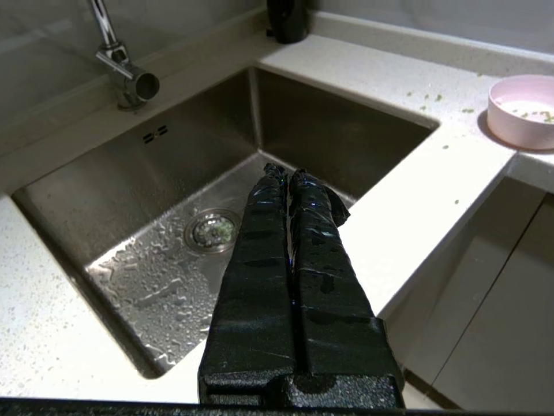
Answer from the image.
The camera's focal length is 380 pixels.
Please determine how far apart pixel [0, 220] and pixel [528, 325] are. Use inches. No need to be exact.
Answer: Roughly 32 in.
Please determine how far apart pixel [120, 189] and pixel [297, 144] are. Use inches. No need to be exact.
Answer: Roughly 14 in.
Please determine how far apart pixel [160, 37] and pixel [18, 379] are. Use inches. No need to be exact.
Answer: Roughly 24 in.
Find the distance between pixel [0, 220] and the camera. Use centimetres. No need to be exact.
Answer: 46 cm.
